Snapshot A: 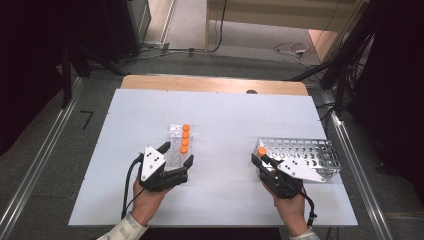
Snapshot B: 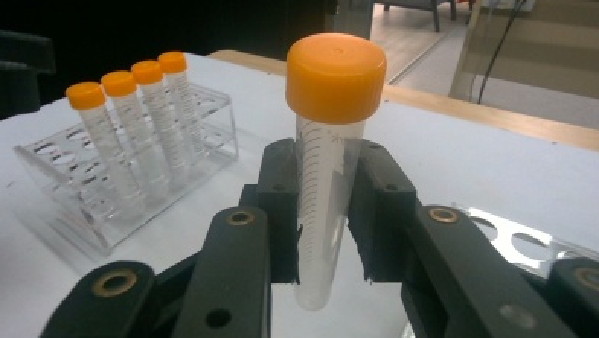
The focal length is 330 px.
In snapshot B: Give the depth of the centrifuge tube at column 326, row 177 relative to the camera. It's roughly 3.2 inches from the lens.
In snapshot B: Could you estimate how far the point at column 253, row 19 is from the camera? The camera is 54.4 inches from the point at column 253, row 19.
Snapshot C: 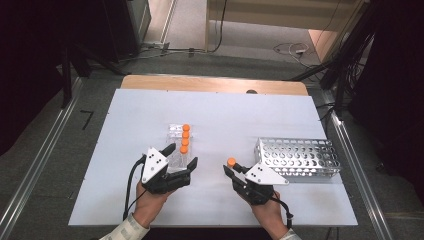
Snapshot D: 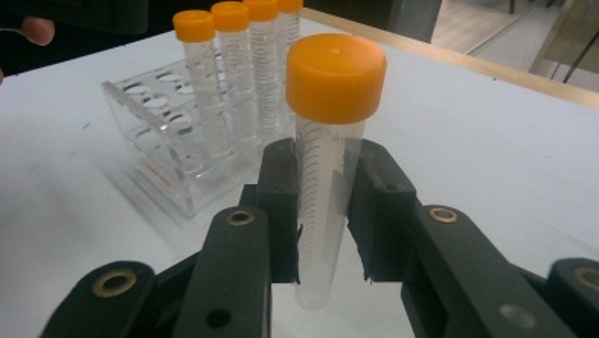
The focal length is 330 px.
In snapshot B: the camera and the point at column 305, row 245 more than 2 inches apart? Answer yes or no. Yes
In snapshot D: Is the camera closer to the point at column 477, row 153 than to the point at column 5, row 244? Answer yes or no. No
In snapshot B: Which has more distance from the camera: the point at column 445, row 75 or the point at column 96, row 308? The more distant is the point at column 445, row 75.
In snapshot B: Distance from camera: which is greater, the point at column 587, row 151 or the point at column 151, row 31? The point at column 151, row 31 is the farther one.
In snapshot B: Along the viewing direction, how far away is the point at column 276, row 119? Maybe 16.6 inches.
